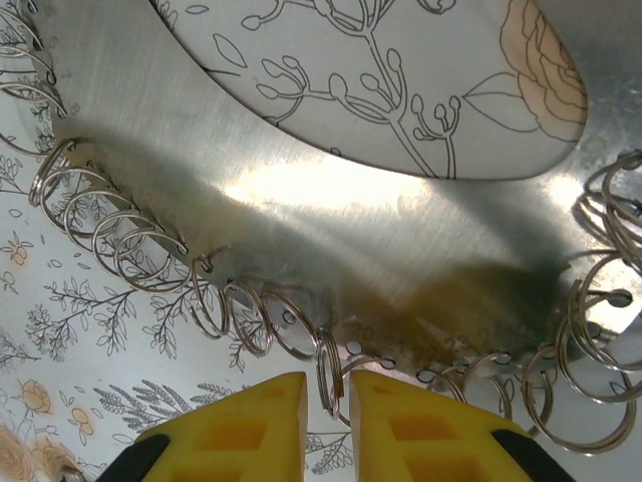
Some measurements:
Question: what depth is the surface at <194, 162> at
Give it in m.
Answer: 0.11 m

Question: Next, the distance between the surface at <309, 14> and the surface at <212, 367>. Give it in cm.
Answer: 11 cm

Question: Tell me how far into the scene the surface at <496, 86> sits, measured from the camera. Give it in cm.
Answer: 8 cm

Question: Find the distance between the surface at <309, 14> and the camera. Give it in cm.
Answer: 9 cm

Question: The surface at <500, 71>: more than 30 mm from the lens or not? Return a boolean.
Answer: true

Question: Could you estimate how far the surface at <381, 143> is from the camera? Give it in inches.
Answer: 4 in

